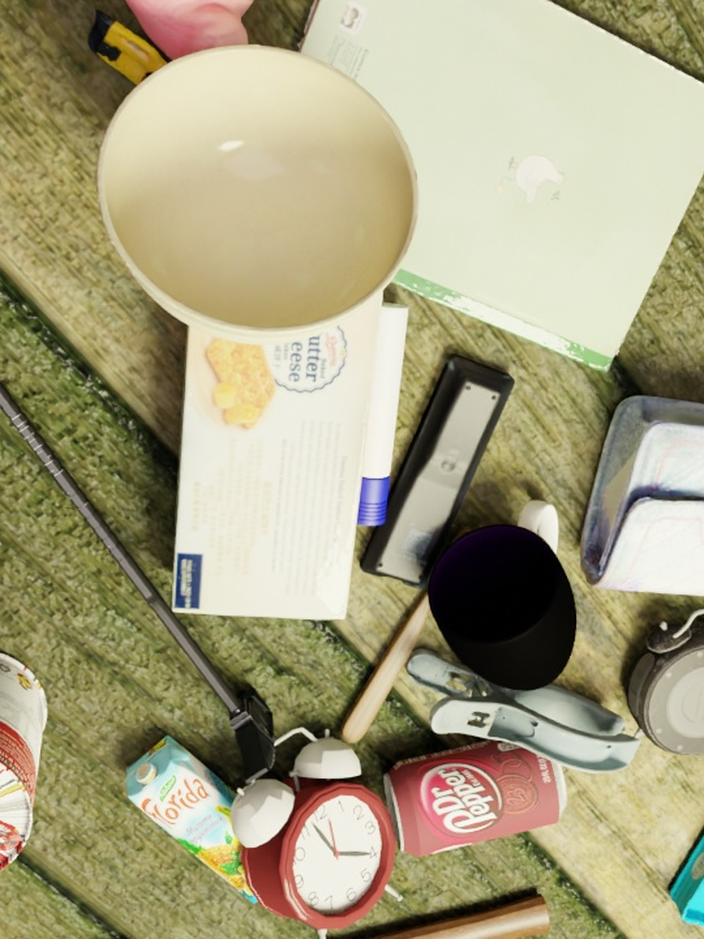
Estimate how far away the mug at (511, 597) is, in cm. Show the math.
Edge pixels: (504, 524), (505, 688)
Physical span ≈ 10.4 cm
Span in the image = √((505 − 504)² + (688 − 524)²) = 164 px
Focal length ≈ 1200 px
Depth = focal length × physical span ÷ span in the image = 1200 × 10.4 ÷ 164 = 76.1 cm
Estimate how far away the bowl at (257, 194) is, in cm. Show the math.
Edge pixels: (96, 188), (416, 188)
Physical span ≈ 15.9 cm
Span in the image = 416 − 96 = 320 px
Depth = focal length × physical span ÷ span in the image = 1200 × 15.9 ÷ 320 = 59.6 cm
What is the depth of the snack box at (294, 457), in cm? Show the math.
Edge pixels: (364, 304), (343, 619)
Physical span ≈ 18.2 cm
Span in the image = √((364 − 343)² + (619 − 304)²) = 316 px
Depth = focal length × physical span ÷ span in the image = 1200 × 18.2 ÷ 316 = 69.1 cm
